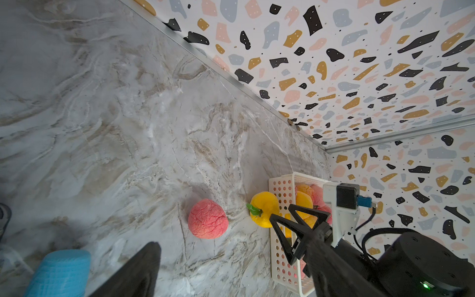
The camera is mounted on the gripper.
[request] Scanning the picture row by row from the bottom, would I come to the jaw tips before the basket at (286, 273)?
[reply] no
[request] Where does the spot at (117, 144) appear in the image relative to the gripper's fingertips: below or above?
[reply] above
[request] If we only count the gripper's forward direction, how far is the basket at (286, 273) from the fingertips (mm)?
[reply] 159 mm
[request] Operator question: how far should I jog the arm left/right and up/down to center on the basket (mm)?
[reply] right: 116 mm and down: 308 mm
